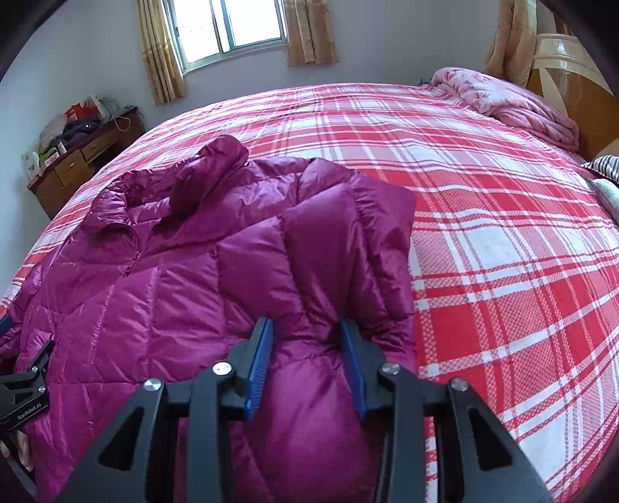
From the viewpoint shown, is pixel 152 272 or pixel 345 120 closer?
pixel 152 272

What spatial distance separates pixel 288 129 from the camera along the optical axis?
0.37m

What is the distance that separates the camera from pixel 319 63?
1276 millimetres

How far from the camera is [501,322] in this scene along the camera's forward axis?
0.11 meters

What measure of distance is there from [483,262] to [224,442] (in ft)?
0.62

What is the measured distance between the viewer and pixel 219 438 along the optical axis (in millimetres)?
46

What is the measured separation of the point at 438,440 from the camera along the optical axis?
52 millimetres

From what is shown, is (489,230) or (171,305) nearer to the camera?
(171,305)

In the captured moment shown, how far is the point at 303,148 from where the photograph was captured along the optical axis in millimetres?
295

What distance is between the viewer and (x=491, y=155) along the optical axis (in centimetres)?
25.8

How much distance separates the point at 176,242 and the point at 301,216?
11.3cm

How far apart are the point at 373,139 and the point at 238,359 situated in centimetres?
33.3

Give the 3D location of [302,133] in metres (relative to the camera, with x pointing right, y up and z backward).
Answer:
(0.000, 0.210, -0.342)

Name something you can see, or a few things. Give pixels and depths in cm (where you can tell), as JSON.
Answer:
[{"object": "folded pink quilt", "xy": [515, 105]}, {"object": "headboard", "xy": [573, 66]}, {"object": "folded sleeve", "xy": [389, 226], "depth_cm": 11.1}, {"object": "bed", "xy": [503, 232], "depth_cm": 15.6}]

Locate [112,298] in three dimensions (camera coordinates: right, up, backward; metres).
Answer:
(-0.137, -0.025, -0.130)

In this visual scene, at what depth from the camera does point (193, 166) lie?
16.0cm

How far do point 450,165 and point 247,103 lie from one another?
0.77 meters

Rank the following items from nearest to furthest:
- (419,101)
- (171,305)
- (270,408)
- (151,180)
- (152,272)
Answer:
(270,408) → (171,305) → (152,272) → (151,180) → (419,101)
